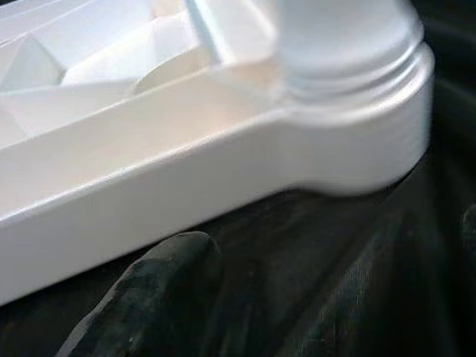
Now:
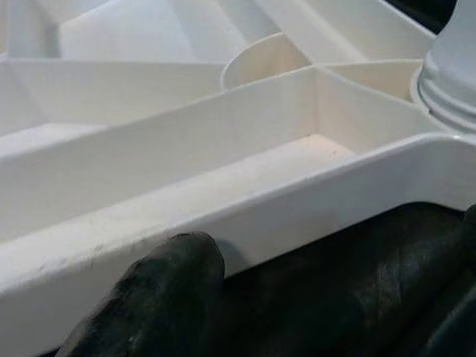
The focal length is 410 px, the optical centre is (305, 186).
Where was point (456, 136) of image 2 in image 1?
moved
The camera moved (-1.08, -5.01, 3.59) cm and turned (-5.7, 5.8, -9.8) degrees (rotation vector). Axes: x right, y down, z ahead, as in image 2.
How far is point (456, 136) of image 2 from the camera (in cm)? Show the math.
Match in image 1: it moved, so can't triangulate
Depth ≈ 11.8 cm
